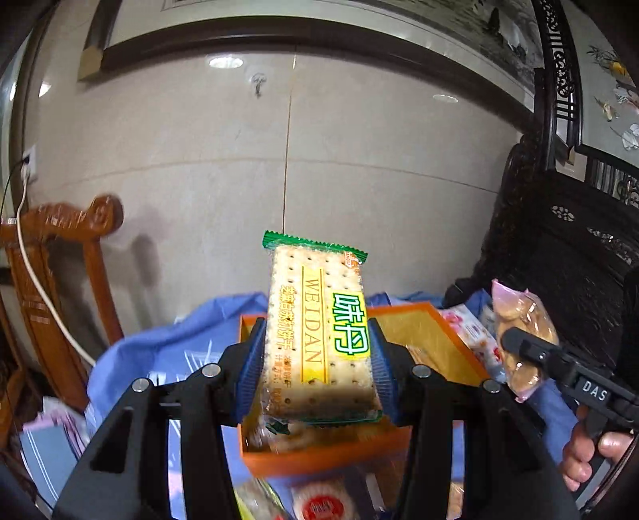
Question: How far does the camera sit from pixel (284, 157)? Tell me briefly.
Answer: Looking through the camera, pixel (284, 157) is about 38.6 centimeters away.

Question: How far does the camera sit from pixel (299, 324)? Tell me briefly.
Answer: Looking through the camera, pixel (299, 324) is about 10.5 centimeters away.

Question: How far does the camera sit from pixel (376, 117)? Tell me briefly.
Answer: Looking through the camera, pixel (376, 117) is about 37.4 centimeters away.

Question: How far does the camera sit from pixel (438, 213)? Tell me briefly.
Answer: Looking through the camera, pixel (438, 213) is about 48.7 centimeters away.

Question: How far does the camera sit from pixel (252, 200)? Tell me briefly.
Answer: Looking through the camera, pixel (252, 200) is about 41.1 centimeters away.

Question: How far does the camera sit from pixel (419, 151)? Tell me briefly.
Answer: Looking through the camera, pixel (419, 151) is about 41.5 centimeters away.

